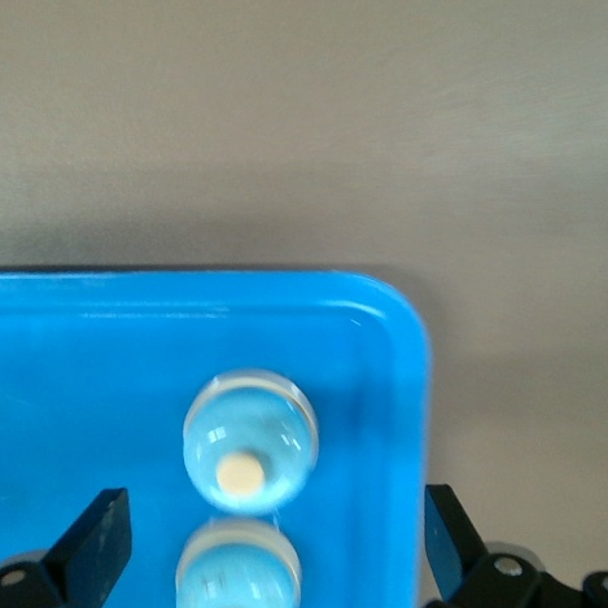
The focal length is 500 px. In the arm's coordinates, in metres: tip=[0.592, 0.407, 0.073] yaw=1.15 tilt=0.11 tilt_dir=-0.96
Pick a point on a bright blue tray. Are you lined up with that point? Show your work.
Bright blue tray: at (69, 375)
Spot straight below the gripper: (291, 423)
Error right in the image ≈ -0.111 m
Error up in the image ≈ 0.013 m
Image right, in the arm's axes = (cos(yaw), sin(yaw)) = (cos(1.15), sin(1.15)) = (0.408, 0.913)
Image up, in the arm's axes = (-sin(yaw), cos(yaw)) = (-0.913, 0.408)
Move = error right · image right + error up · image up = -0.111 · (0.408, 0.913) + 0.013 · (-0.913, 0.408) = (-0.057, -0.096) m
Target = tip + move = (0.592, 0.407) + (-0.057, -0.096) = (0.535, 0.311) m
Length of the move = √((-0.057)² + (-0.096)²) = 0.112 m
Lined up (within 0.02 m)? 0.112 ≥ 0.02, so no
